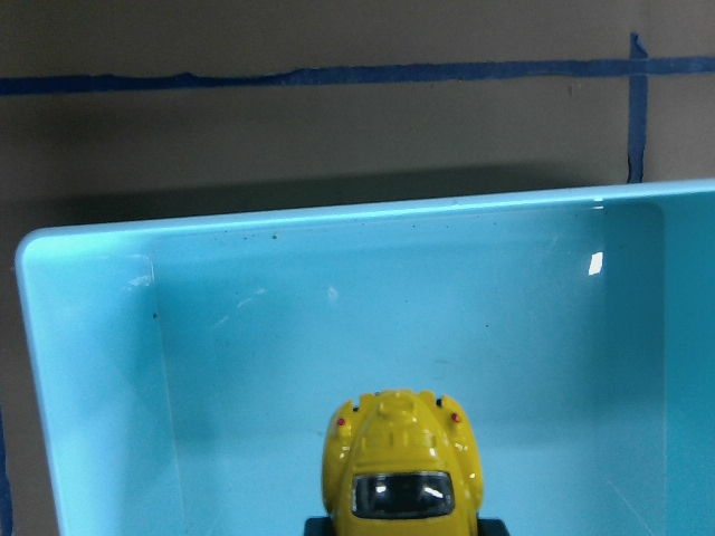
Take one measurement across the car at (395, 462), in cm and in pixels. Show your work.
Actual size ≈ 4.5 cm
Edge pixels: (323, 462), (479, 462)
Apparent size = 479 − 323 = 156 px
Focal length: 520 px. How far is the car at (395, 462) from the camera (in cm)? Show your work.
Depth = focal length × actual size ÷ apparent size = 520 × 4.5 ÷ 156 = 15.0 cm
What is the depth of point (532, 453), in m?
0.314
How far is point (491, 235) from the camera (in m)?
0.301
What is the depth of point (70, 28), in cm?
29.8
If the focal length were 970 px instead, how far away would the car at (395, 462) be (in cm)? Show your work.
Depth = focal length × actual size ÷ apparent size = 970 × 4.5 ÷ 156 = 28.0 cm
